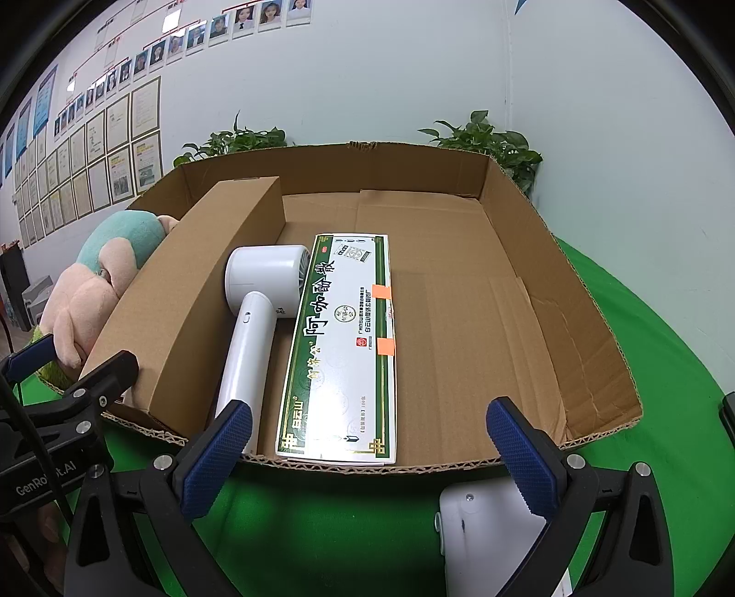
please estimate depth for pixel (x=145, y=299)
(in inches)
6.2 in
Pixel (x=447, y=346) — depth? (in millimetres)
203 mm
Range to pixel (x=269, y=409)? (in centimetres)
17.2 cm
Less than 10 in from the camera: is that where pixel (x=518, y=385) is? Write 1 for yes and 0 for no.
1
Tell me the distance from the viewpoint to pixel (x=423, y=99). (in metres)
0.888 m
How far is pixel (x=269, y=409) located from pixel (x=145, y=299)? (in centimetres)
12.3 cm
